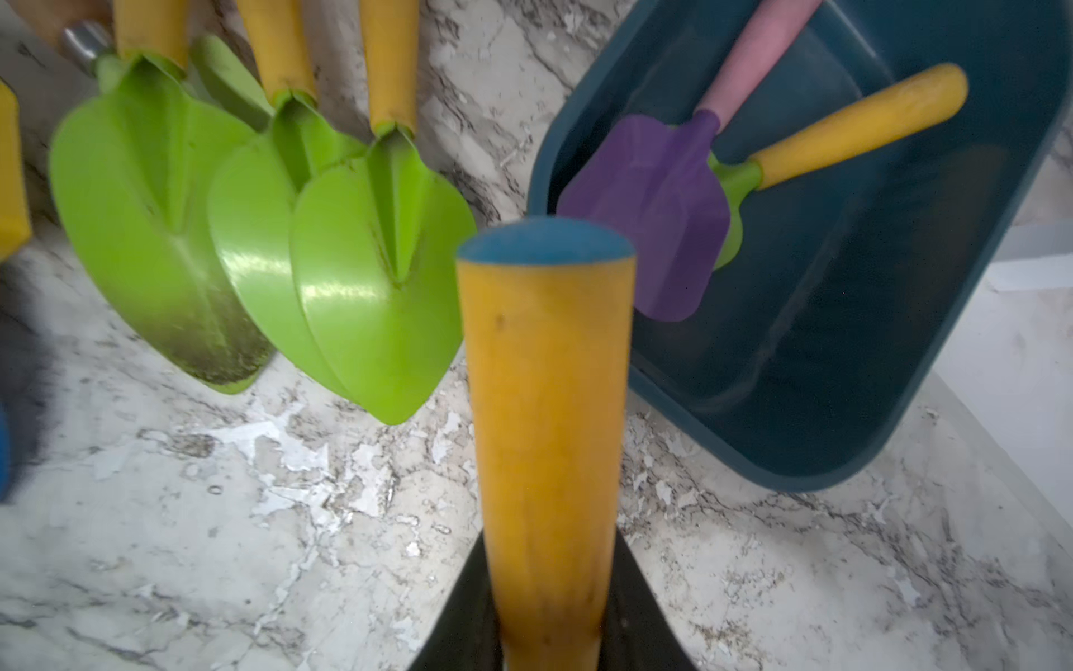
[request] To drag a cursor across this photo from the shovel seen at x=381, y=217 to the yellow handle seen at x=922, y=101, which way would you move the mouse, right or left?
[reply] right
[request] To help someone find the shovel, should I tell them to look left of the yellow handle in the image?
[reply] yes
